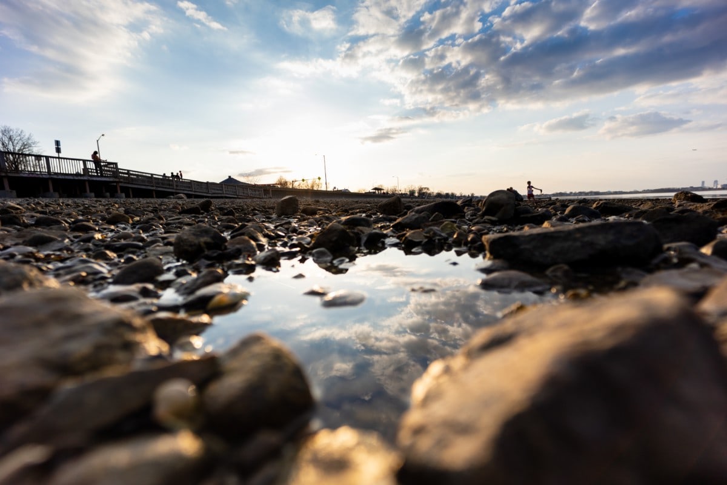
> Next, the distance between the rock at (578, 244) and point (592, 264). In cm, please. Digits only.
3.9
> Q: distance between point (654, 350) and point (34, 325) (cm)? Digits only.
51.4
> The rock at (578, 244) is how far from the camera (cm)? Digits only.
68.0
> Estimate how far from the lens point (34, 325) is. In cm, please. Digits only.
36.8
